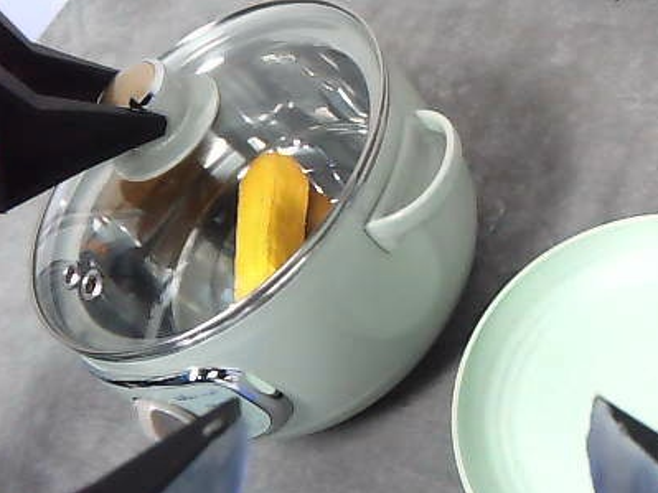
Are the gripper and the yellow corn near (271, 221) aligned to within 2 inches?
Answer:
No
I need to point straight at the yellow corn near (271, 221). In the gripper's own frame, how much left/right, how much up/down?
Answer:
Left: 3.4 inches, down: 2.3 inches
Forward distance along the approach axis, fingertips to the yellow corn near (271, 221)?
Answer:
11.9 inches
